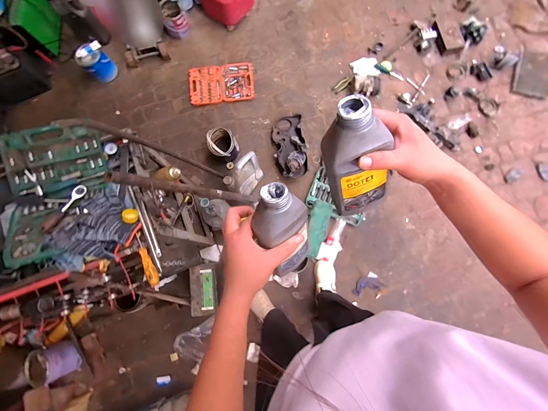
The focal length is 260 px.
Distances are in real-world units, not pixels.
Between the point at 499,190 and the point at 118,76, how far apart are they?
7.544ft

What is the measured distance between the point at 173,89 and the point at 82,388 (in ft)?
5.528

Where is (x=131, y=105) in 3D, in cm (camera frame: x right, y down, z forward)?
(-84.2, -59.6, 154.9)

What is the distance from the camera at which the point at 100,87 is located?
1.555m

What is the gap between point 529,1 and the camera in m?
1.537

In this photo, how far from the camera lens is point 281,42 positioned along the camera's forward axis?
1569mm

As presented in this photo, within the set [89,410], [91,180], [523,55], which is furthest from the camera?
[523,55]

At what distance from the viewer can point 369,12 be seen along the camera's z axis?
158.0 cm

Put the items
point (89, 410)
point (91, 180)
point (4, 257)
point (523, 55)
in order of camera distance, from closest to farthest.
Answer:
point (4, 257)
point (91, 180)
point (89, 410)
point (523, 55)

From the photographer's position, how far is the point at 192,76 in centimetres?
153.0

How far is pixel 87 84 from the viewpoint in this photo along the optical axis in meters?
1.535

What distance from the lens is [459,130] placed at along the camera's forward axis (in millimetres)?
1483

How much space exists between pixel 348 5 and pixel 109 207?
5.731 feet

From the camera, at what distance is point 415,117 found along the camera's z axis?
147.3cm

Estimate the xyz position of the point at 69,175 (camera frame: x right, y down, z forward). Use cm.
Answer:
(-57.3, -8.3, 73.1)

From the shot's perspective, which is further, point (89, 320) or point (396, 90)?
point (396, 90)

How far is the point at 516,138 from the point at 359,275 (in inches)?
46.93

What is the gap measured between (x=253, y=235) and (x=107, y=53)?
6.012 ft

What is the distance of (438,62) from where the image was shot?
1.543 m

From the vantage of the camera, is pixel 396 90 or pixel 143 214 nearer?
pixel 143 214

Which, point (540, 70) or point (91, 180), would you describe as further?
point (540, 70)

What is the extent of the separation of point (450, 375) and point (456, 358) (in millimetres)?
23

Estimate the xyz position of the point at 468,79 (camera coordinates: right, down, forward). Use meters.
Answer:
(1.128, -0.734, 1.517)
